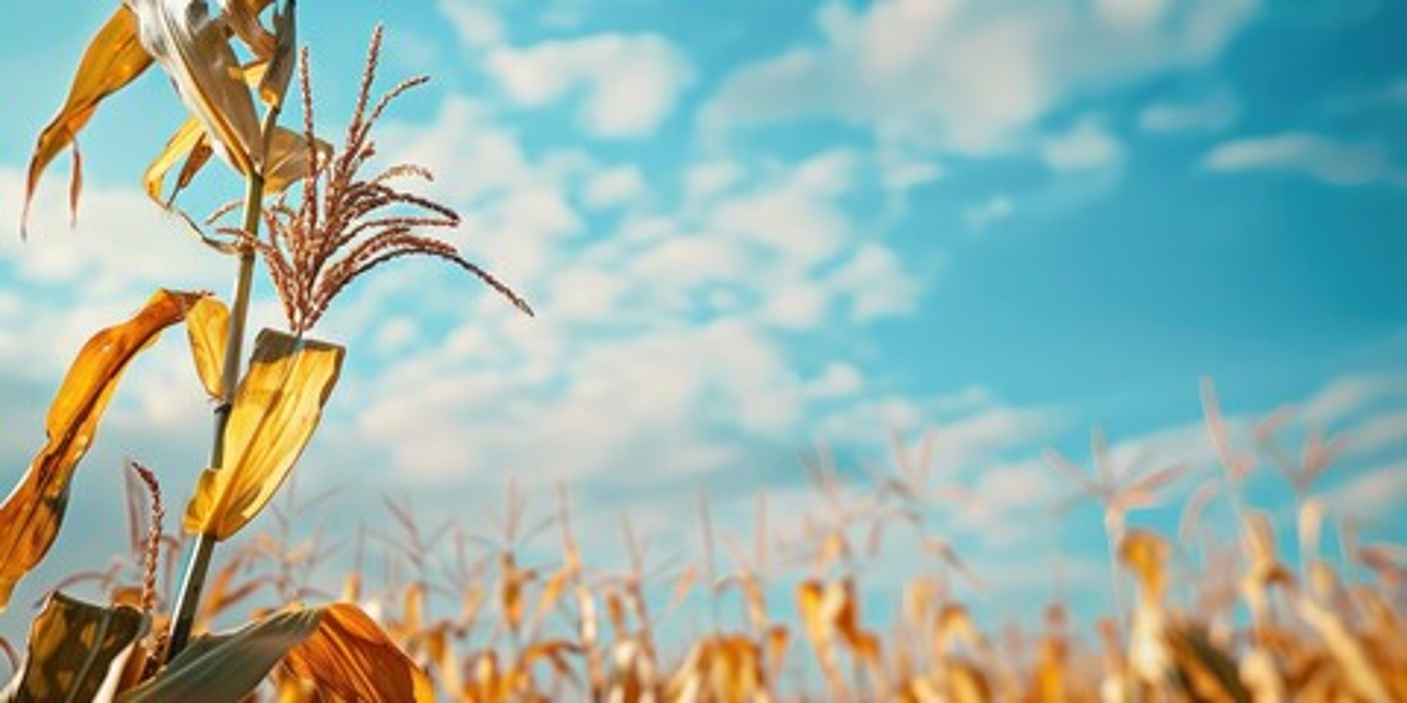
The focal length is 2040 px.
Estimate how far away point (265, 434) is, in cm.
206.5
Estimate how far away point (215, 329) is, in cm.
212.6
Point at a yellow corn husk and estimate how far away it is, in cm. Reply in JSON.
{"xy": [265, 432], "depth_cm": 206.5}
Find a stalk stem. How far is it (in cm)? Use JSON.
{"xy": [221, 414], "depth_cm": 207.2}
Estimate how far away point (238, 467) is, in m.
2.06
